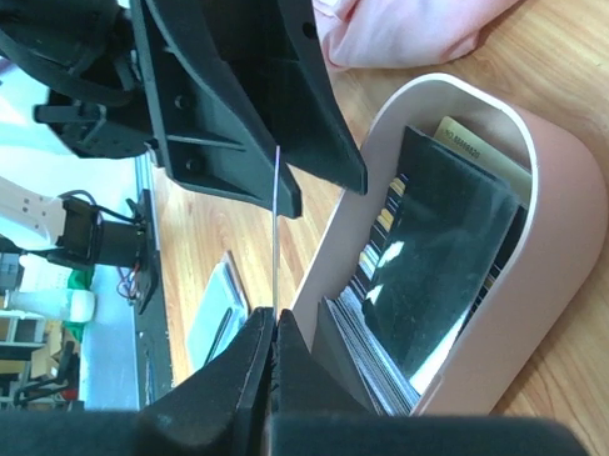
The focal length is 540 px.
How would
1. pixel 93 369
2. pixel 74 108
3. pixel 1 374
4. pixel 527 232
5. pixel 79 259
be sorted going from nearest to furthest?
1. pixel 527 232
2. pixel 74 108
3. pixel 79 259
4. pixel 93 369
5. pixel 1 374

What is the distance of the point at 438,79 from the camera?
0.653ft

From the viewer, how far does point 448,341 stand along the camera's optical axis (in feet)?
0.648

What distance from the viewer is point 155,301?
2.218 ft

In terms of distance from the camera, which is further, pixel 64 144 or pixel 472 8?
pixel 64 144

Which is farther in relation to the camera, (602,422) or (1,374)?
(1,374)

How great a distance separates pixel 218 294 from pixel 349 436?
435mm

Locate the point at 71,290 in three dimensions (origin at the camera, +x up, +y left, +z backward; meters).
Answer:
(-0.129, 0.479, -1.092)

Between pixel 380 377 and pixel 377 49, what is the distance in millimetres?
172

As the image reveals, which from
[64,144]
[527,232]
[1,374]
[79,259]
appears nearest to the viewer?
[527,232]

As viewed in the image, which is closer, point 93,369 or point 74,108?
point 74,108

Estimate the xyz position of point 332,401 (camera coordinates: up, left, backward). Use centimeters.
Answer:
(-2.7, -0.4, -8.2)

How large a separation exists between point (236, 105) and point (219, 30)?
1.81 inches

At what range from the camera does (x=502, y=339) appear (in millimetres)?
174

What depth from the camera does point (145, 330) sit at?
27.20 inches

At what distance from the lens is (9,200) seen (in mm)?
588

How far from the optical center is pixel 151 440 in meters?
0.038

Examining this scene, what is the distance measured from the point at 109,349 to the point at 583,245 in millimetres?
859

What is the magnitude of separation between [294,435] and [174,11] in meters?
0.219

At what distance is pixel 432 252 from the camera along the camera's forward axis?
0.213 meters

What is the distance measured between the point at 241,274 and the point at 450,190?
0.271 m

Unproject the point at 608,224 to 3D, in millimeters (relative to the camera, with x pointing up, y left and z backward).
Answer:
(1, -101, -179)

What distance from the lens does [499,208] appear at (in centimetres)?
18.0
